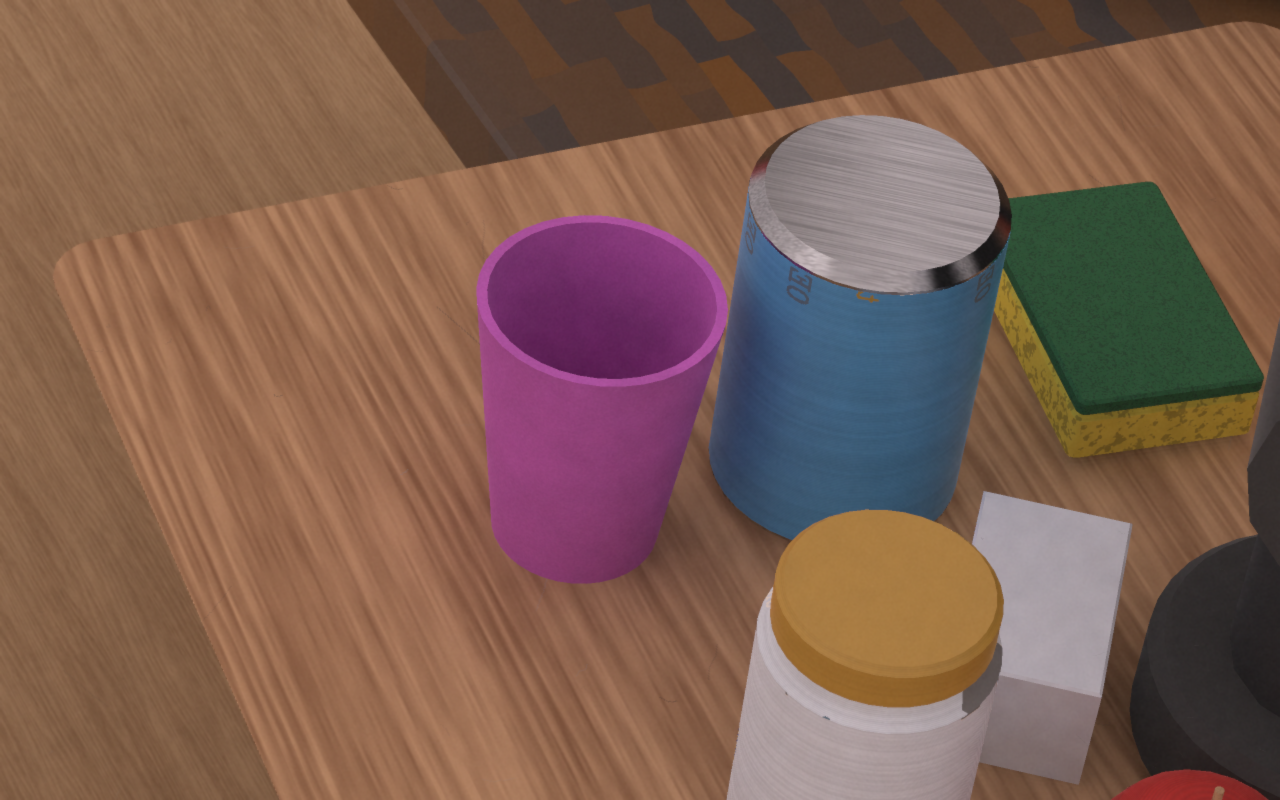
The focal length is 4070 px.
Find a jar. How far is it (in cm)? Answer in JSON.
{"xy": [871, 665], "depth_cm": 100.5}
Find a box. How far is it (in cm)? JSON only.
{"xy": [1050, 630], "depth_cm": 111.8}
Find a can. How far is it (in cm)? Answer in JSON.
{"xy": [856, 323], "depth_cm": 111.7}
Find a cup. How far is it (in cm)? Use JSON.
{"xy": [583, 434], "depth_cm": 111.3}
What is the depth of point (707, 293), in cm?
113.3
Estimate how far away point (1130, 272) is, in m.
1.248
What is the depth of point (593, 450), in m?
1.118
